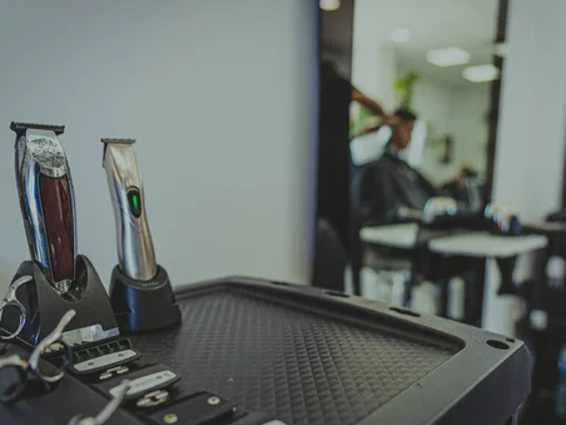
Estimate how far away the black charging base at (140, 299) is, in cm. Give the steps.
Edge pixels: (109, 299), (176, 299)
Real size ≈ 7.5 cm
Size in pixels = 176 - 109 = 67 px
Focal length ≈ 470 px
Depth = focal length * real size / size in pixels = 470 * 7.5 / 67 = 52.6 cm
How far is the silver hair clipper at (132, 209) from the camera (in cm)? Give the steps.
Edge pixels: (116, 139), (141, 281)
Real size ≈ 16.1 cm
Size in pixels = sqrt((141 - 116)^2 + (281 - 139)^2) = 144 px
Depth = focal length * real size / size in pixels = 470 * 16.1 / 144 = 52.5 cm
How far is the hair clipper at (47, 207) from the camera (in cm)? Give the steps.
Edge pixels: (34, 123), (61, 291)
Real size ≈ 16.1 cm
Size in pixels = sqrt((61 - 34)^2 + (291 - 123)^2) = 170 px
Depth = focal length * real size / size in pixels = 470 * 16.1 / 170 = 44.5 cm
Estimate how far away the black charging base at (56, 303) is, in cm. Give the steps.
Edge pixels: (1, 319), (115, 319)
Real size ≈ 10.9 cm
Size in pixels = 115 - 1 = 114 px
Depth = focal length * real size / size in pixels = 470 * 10.9 / 114 = 44.9 cm
